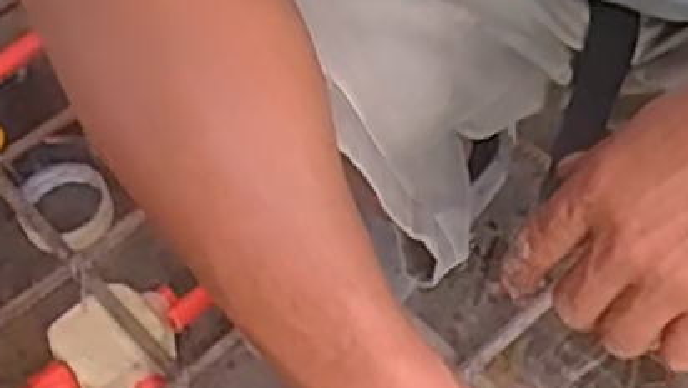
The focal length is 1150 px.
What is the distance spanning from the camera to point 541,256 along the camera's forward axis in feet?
1.599

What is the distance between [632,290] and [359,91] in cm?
15.3

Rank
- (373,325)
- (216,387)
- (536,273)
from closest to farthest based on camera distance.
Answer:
(373,325) < (536,273) < (216,387)

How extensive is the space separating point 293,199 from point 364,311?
0.050 metres

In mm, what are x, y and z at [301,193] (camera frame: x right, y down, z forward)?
(-16, 0, 430)

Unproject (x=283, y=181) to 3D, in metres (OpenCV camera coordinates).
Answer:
(-0.023, -0.005, 0.429)

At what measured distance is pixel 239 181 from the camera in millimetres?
433

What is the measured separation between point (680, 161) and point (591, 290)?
68 mm

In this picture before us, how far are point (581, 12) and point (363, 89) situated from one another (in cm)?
21.0

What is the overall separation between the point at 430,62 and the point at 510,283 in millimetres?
114

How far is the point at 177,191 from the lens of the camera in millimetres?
438

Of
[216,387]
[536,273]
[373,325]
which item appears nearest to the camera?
[373,325]

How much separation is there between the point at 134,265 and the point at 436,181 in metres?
0.452

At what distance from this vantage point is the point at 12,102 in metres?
1.289

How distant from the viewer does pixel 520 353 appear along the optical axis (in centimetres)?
97.0

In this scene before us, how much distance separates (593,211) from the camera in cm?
45.5

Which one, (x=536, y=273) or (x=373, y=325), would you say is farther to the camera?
(x=536, y=273)

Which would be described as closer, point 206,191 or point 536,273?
point 206,191

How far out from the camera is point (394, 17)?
0.511 metres

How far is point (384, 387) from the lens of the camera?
1.431ft

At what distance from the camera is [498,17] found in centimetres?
62.3

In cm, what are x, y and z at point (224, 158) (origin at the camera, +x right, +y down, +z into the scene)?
(-4.5, -1.3, 43.1)
